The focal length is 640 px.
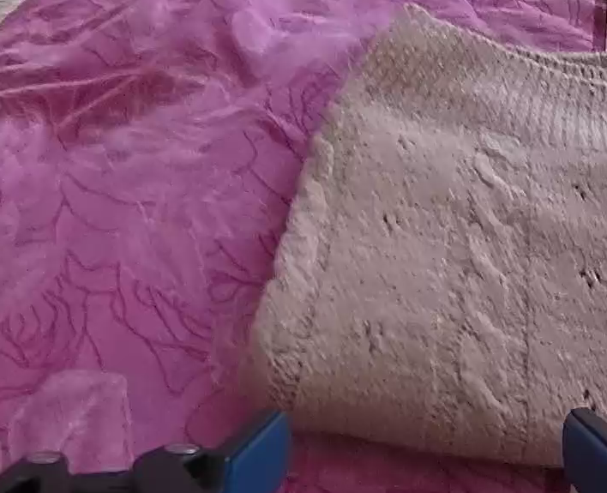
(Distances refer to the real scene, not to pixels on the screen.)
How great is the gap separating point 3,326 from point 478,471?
185 mm

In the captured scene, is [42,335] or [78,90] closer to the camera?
[42,335]

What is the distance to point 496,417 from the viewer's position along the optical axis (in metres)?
0.184

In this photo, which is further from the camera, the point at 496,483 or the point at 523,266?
the point at 523,266

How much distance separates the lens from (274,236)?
10.45 inches

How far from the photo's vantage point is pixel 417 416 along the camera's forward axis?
18.7 cm

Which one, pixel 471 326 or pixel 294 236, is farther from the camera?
pixel 294 236

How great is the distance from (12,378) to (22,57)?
24.5 cm

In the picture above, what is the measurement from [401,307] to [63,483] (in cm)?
14.3

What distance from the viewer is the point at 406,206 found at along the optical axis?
24.5 centimetres

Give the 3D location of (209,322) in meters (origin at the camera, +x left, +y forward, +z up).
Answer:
(0.035, 0.236, -0.028)

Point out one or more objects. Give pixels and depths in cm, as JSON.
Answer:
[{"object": "bedspread", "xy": [73, 165], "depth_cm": 29.9}]

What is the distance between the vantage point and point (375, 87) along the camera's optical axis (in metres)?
0.299

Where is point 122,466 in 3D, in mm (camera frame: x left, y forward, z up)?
(62, 195, -70)

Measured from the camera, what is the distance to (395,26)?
32.1 cm

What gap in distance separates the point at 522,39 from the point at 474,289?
21.2cm

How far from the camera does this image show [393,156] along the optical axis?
10.44 inches

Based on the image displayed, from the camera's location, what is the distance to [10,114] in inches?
13.14
